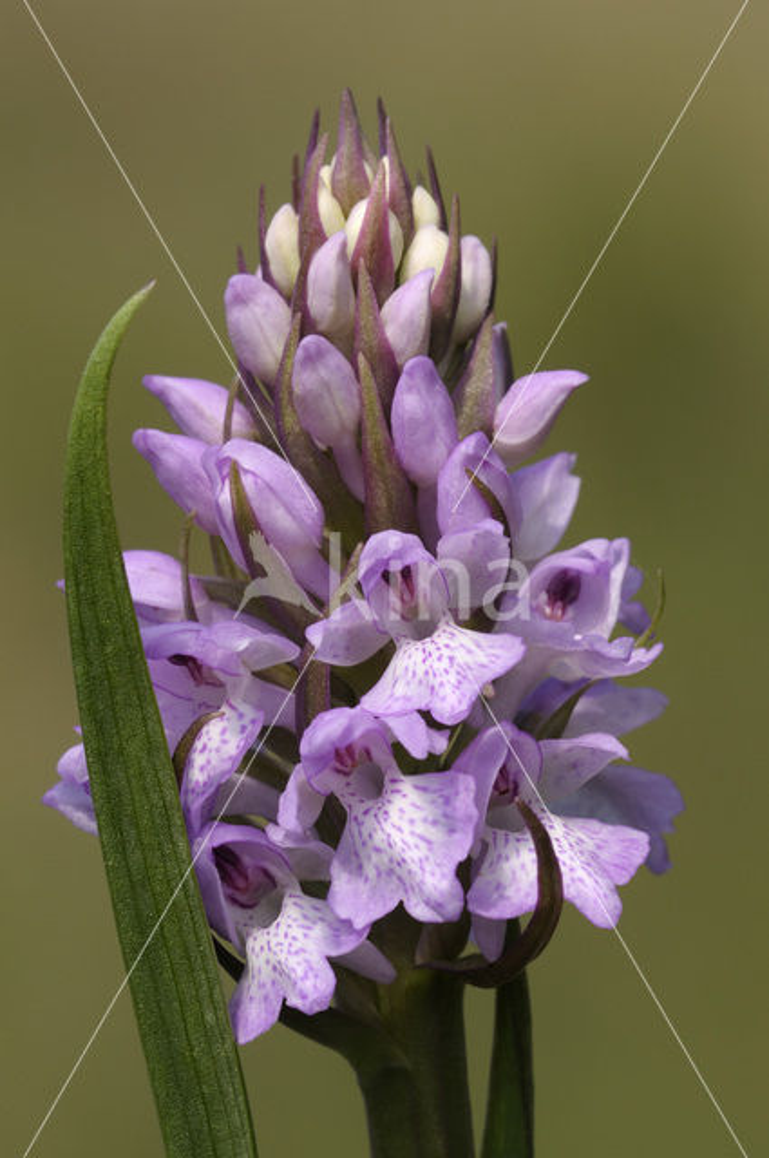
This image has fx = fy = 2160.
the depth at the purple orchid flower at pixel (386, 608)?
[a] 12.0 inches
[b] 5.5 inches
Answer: b
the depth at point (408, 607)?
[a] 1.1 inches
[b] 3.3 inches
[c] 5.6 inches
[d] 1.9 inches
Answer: c
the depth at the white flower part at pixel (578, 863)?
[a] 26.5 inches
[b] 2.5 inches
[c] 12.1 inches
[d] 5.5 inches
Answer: d
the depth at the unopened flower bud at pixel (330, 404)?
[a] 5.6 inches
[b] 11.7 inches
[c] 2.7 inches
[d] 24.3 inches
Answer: a
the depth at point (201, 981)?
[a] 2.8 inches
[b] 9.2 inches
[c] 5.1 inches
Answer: c
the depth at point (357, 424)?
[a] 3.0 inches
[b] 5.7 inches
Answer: b
